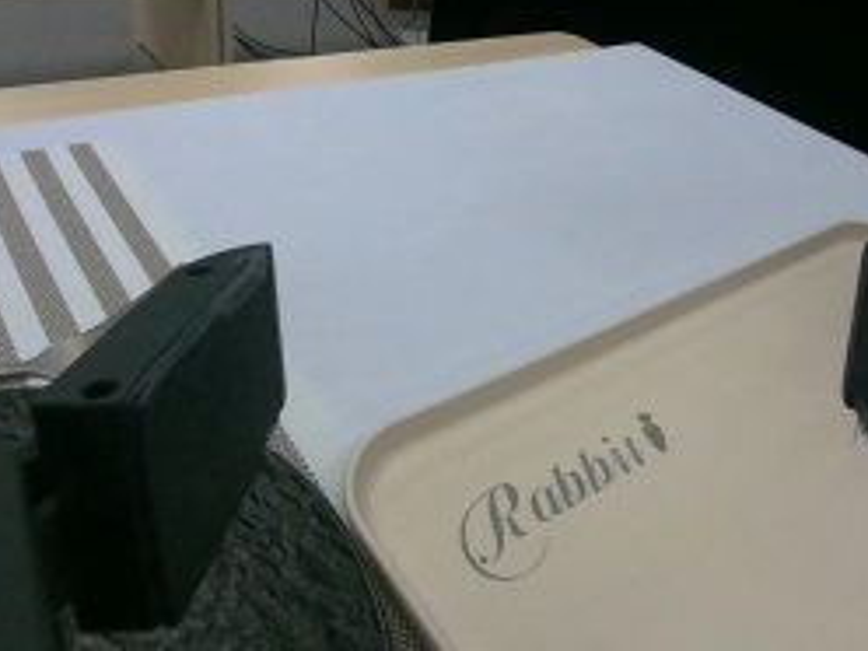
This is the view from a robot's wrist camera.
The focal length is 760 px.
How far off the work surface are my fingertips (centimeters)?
15.2cm

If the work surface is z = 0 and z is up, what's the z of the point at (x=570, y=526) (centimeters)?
0.0cm

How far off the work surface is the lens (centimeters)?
21.3cm

